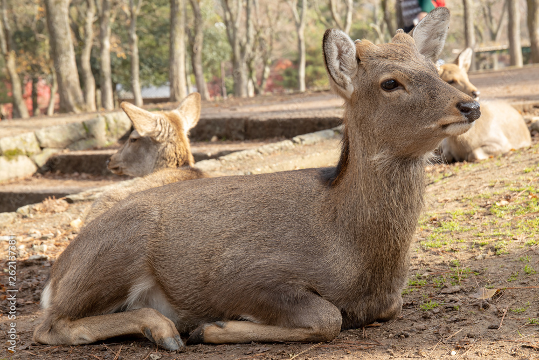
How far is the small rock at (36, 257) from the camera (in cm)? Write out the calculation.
Opposite edges: (28, 257), (48, 257)
Real span ≈ 23.8 cm
Span in pixels = 48 - 28 = 20 px
Focal length ≈ 500 px
Distance from the camera = focal length * real span / span in pixels = 500 * 23.8 / 20 = 595.0 cm
